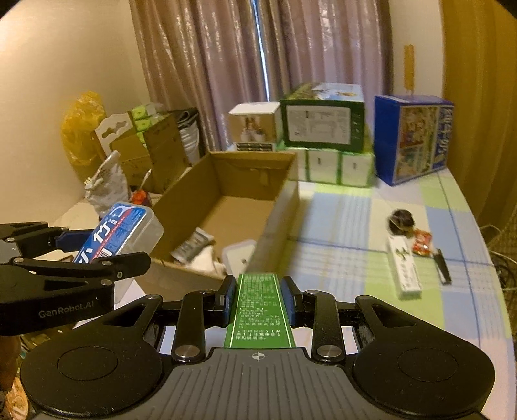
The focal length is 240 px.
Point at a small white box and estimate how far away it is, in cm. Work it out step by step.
Position in the image: (323, 162)
Endpoints: (308, 166), (338, 166)
Apparent span = 338 − 308 = 30 px
Real span ≈ 7.9 cm
Depth = focal length × real span ÷ apparent span = 240 × 7.9 ÷ 30 = 63.2 cm
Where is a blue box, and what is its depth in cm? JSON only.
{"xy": [413, 127], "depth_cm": 49.1}
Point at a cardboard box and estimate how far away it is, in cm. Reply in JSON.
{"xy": [322, 115], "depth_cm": 52.4}
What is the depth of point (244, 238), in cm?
51.4
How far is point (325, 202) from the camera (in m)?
0.58
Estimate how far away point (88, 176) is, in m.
1.41
